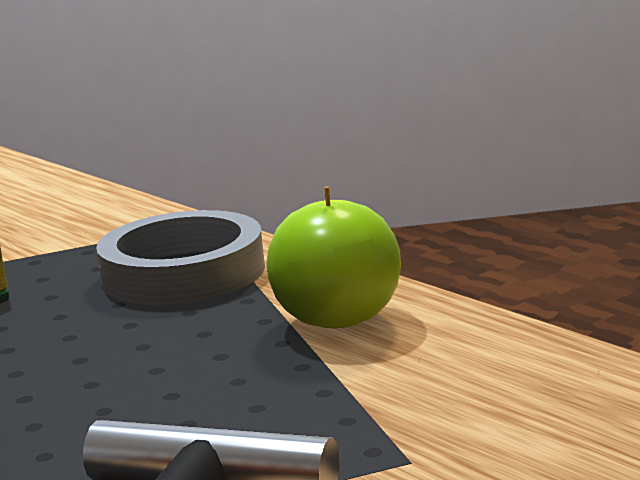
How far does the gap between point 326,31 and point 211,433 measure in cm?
270.2

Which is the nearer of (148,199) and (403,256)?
(148,199)

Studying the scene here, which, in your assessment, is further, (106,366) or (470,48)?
(470,48)

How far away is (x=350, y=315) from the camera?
77.6cm

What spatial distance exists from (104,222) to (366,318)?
0.950 ft

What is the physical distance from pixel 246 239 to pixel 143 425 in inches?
9.68

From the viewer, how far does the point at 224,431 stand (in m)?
0.636

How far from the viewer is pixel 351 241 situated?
76.5 centimetres

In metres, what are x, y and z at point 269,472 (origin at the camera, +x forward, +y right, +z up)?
(0.618, -0.021, -0.098)

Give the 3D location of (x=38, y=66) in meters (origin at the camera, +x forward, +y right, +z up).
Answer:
(3.265, -0.625, 0.385)

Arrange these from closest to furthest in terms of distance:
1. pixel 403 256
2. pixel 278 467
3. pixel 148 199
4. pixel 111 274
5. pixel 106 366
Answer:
pixel 278 467
pixel 106 366
pixel 111 274
pixel 148 199
pixel 403 256

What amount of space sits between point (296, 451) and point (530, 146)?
284.3 cm

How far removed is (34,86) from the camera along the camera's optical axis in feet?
10.757

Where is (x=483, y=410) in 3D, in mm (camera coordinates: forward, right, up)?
(692, 77, -80)

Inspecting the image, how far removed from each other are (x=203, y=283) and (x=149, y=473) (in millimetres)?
228

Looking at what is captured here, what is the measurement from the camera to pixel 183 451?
2.053 feet

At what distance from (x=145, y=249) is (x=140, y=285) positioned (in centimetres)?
7.4

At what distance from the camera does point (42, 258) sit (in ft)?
3.124

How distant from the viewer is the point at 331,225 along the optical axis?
2.525ft

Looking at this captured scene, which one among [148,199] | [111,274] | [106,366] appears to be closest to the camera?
[106,366]

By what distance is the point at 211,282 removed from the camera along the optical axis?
85.5 cm

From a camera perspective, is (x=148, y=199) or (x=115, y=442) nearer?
(x=115, y=442)

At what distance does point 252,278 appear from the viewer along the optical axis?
876mm
